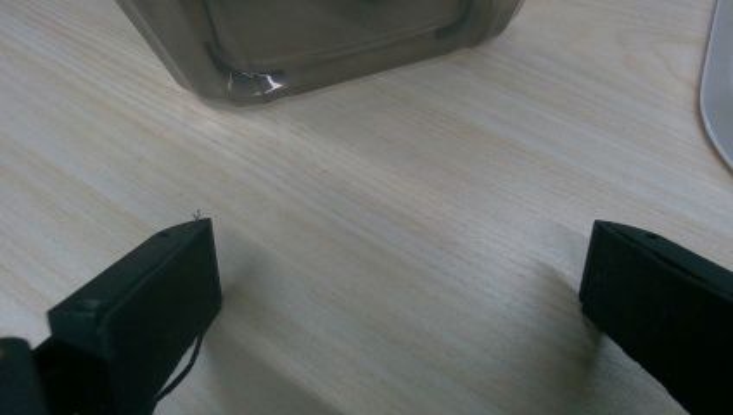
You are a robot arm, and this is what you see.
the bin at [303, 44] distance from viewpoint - 14 cm
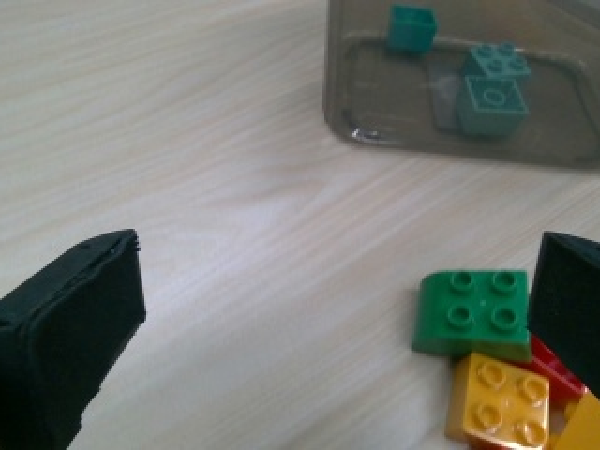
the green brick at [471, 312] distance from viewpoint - 16 cm
